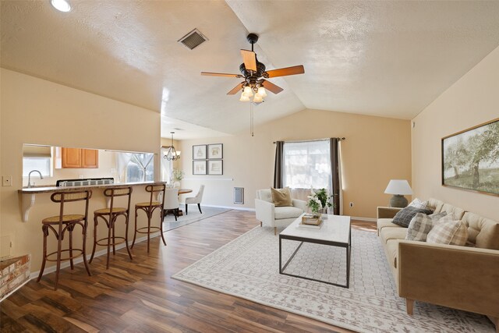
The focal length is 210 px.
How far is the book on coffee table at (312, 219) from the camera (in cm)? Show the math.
Opposite edges: (301, 219), (321, 220)
Actual size ≈ 30.3 cm
Apparent size = sqrt((321 - 301)^2 + (220 - 219)^2) = 20 px
Distance from the camera = focal length * actual size / apparent size = 210 * 30.3 / 20 = 318.1 cm
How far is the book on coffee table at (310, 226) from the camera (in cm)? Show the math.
Opposite edges: (298, 225), (323, 224)
Actual size ≈ 35.7 cm
Apparent size = sqrt((323 - 298)^2 + (225 - 224)^2) = 25 px
Distance from the camera = focal length * actual size / apparent size = 210 * 35.7 / 25 = 299.9 cm
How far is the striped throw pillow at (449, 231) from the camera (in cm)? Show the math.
Opposite edges: (427, 234), (468, 237)
Actual size ≈ 36.1 cm
Apparent size = sqrt((468 - 427)^2 + (237 - 234)^2) = 41 px
Distance from the camera = focal length * actual size / apparent size = 210 * 36.1 / 41 = 184.9 cm
